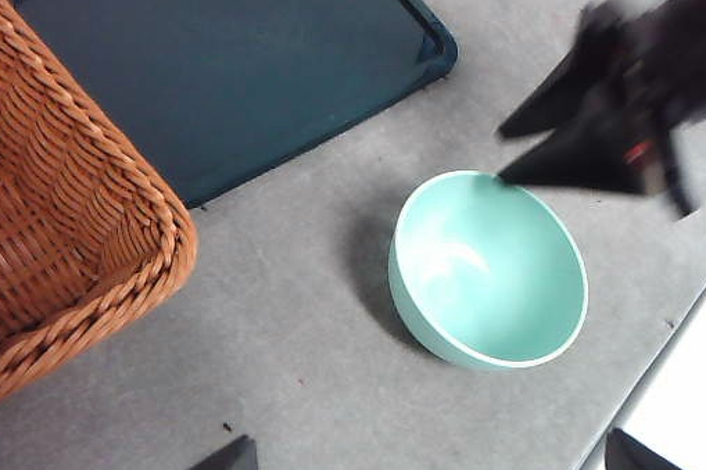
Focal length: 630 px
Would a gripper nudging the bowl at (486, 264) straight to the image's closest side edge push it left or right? right
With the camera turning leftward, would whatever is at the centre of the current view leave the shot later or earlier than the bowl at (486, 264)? later
